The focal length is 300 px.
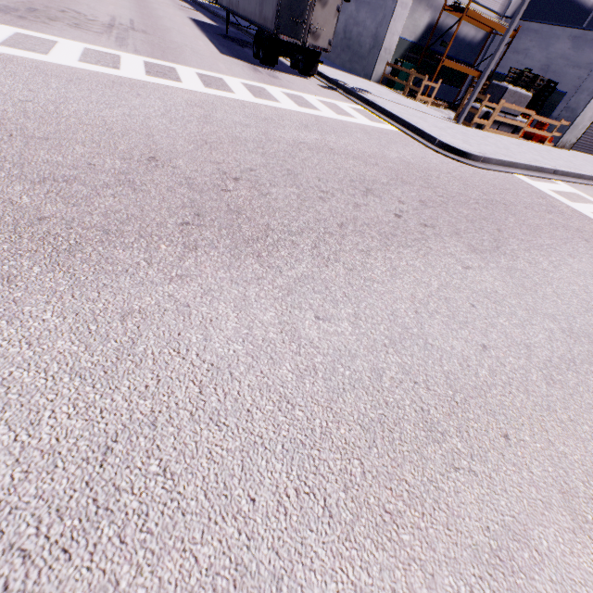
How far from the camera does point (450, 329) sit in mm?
3098

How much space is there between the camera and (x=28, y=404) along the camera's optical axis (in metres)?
1.67

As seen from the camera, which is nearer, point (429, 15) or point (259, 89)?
point (259, 89)

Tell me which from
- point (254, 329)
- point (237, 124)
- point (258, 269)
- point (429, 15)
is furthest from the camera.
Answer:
point (429, 15)

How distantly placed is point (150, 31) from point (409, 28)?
14.3 m

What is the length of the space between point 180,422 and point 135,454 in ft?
0.87

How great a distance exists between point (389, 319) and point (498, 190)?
284 inches

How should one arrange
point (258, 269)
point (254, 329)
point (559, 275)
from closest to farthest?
1. point (254, 329)
2. point (258, 269)
3. point (559, 275)

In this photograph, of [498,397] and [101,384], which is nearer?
[101,384]

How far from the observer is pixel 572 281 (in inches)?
187

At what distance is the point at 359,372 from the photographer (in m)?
2.40

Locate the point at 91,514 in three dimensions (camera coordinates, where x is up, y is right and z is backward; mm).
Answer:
(-1038, -976, -1410)

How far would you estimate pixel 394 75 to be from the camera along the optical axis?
59.4 ft

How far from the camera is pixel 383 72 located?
722 inches

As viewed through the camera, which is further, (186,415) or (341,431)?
(341,431)

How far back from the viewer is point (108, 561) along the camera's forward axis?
131 centimetres

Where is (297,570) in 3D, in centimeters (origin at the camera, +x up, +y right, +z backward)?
(-134, 1, -145)

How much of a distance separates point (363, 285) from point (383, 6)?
72.8 feet

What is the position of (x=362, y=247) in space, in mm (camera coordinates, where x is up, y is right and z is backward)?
(635, 865, -3871)

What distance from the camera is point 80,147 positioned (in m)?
3.94

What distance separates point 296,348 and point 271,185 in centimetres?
303

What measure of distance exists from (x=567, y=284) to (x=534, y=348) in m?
2.28

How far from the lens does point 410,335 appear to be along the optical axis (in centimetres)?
287
